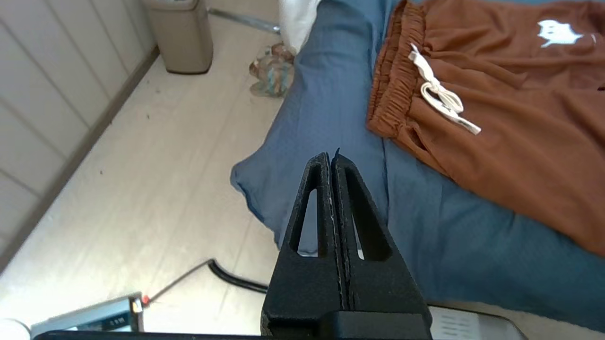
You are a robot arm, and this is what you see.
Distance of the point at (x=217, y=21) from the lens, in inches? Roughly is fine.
54 in
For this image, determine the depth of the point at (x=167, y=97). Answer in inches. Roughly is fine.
45 in
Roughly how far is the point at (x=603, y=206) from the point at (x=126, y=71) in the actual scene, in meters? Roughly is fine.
1.28 m
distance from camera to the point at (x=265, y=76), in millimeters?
1197 mm
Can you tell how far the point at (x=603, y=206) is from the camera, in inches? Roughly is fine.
14 in
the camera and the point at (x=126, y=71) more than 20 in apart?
yep
